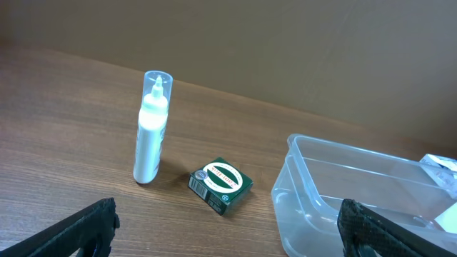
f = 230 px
Centering the tool tip on the small green box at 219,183 calls for a sideways translation of 1.2 centimeters to the left.
For the fingertips to be even with the small green box, the arm must advance 16.8 centimeters.
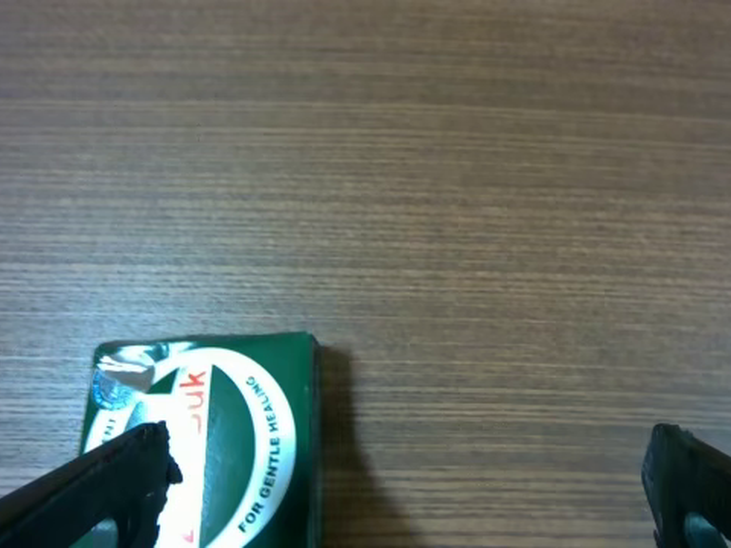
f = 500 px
Centering the tool tip on the box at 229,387 calls for a sideways translation of 4.9 centimeters to the left.
For the fingertips to be even with the box, the arm must advance 3.8 centimeters.
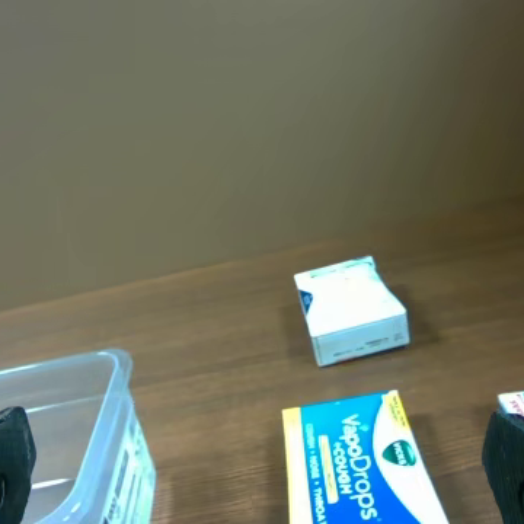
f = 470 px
Centering the tool tip on the box at 354,312 calls for a sideways translation of 6.9 centimeters to the right.
For the fingertips to be even with the box at 354,312, the arm must advance 27.4 centimeters.
